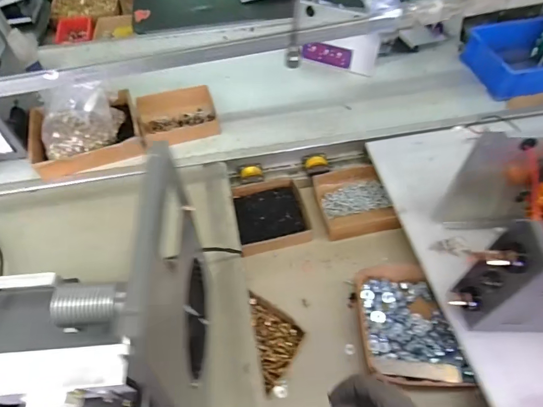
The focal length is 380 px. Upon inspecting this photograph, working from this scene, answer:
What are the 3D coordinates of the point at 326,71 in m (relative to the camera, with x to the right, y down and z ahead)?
(0.148, -0.352, 1.015)

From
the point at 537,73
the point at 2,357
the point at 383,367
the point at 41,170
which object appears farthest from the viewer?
the point at 537,73

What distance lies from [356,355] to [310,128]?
51.1cm

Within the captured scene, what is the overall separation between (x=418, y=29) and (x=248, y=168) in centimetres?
68.7

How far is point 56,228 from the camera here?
2.498ft

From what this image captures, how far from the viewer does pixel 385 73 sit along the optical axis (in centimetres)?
104.0

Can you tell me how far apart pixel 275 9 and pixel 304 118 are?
0.503 meters

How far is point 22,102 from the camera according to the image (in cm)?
82.3

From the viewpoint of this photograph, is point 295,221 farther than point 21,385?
Yes

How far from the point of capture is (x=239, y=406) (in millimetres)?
558

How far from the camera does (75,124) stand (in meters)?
0.837

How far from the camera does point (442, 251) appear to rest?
2.401 ft

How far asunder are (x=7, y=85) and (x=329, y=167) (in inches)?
25.08

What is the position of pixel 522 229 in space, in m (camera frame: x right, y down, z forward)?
(0.317, 0.033, 0.481)

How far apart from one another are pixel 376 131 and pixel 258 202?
0.318 m

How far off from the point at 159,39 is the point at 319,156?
25.41 inches

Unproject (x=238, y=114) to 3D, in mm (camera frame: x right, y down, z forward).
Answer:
(-81, -223, 952)

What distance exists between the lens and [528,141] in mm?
578

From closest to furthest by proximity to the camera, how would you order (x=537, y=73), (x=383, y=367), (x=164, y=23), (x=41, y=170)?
(x=383, y=367) → (x=41, y=170) → (x=537, y=73) → (x=164, y=23)

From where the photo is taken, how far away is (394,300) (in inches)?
28.80

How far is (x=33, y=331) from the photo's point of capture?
0.666 metres

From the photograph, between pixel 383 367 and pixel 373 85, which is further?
pixel 373 85

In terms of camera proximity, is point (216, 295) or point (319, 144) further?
point (319, 144)
